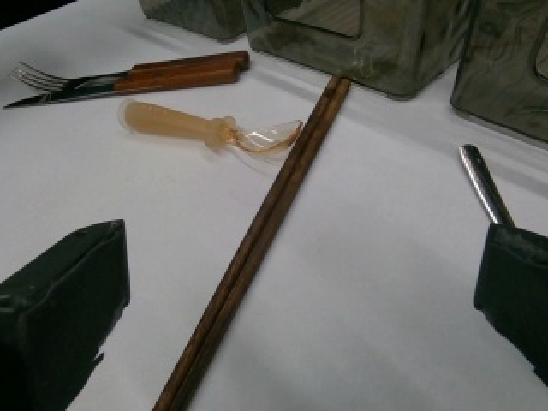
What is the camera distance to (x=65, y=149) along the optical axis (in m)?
0.250

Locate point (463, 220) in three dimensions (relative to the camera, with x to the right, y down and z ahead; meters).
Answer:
(0.081, 0.006, 0.161)

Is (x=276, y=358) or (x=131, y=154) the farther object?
(x=131, y=154)

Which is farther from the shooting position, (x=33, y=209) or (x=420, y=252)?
(x=33, y=209)

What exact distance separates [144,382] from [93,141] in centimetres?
17.7

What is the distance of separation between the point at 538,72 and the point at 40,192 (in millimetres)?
271

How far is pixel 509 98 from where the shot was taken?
18.2 centimetres

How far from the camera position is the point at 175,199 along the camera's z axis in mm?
198

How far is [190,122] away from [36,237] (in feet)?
0.351

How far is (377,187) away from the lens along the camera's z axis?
181 millimetres

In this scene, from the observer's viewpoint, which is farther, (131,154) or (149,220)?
(131,154)

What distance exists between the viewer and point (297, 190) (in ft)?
0.616

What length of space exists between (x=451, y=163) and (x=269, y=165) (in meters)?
0.091

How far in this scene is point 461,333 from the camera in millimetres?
130

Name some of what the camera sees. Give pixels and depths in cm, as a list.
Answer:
- amber plastic spoon [209,129]: 21.9 cm

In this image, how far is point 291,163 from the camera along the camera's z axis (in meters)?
0.199

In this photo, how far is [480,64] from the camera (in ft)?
0.600

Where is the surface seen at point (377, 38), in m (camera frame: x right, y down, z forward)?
(0.058, -0.094, 0.211)
